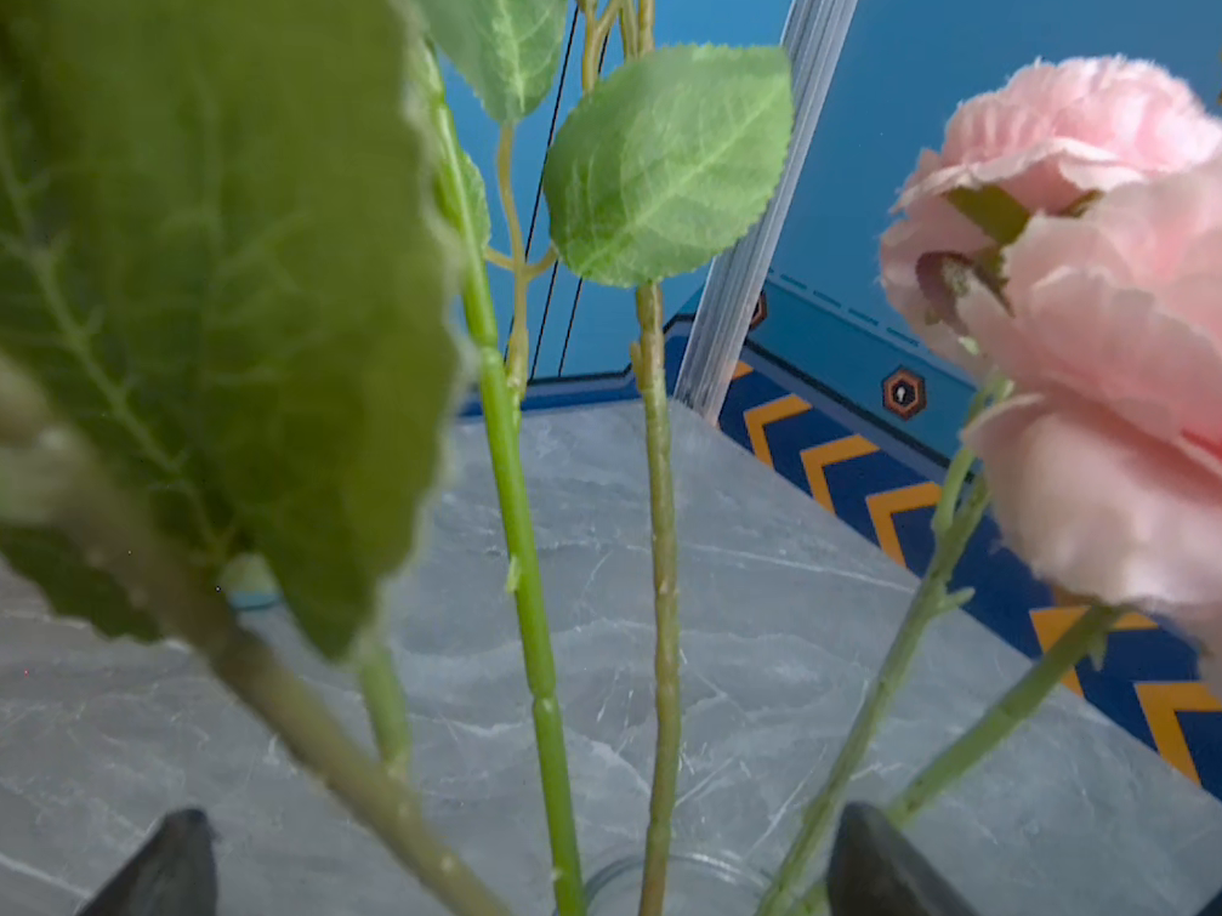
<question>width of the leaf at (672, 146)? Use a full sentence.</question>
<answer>The real width of the leaf at (672, 146) is roughly 40 mm.</answer>
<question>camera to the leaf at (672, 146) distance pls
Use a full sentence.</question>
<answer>The distance between the lens and the leaf at (672, 146) is 134 mm.</answer>
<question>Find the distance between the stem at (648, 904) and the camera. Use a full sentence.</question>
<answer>The distance from the camera to the stem at (648, 904) comes out to 165 mm.</answer>
